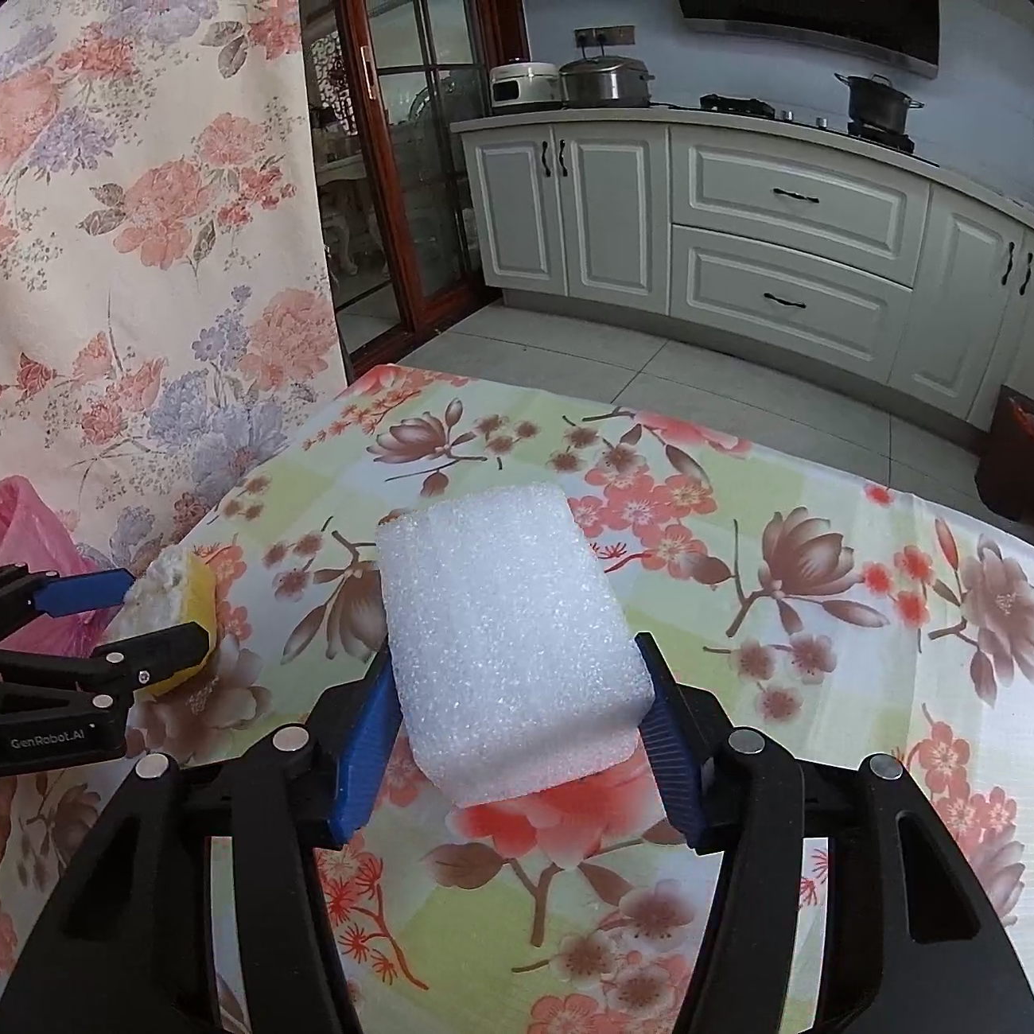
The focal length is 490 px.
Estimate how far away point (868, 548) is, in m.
0.186
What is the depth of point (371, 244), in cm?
161.6
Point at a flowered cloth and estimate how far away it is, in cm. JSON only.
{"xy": [176, 285], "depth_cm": 35.9}
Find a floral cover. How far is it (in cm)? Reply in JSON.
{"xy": [848, 616], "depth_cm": 16.7}
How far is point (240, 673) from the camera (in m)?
0.188
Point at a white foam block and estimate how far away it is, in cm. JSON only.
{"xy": [521, 673], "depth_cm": 9.6}
